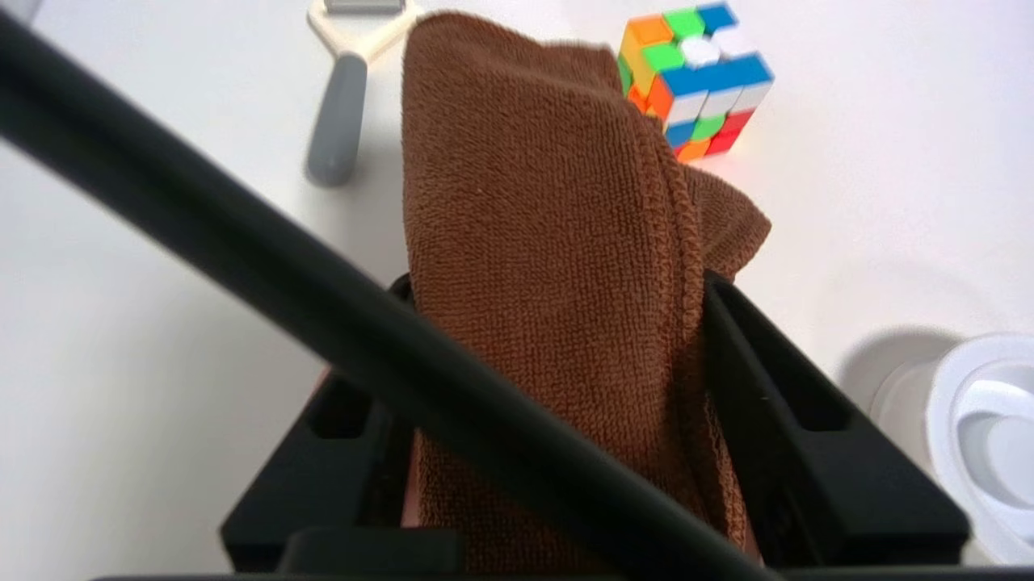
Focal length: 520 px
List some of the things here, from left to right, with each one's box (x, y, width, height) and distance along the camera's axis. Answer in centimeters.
1. rubik's cube: [618, 3, 155, 159], 24.9 cm
2. white plastic cup: [870, 334, 164, 232], 22.5 cm

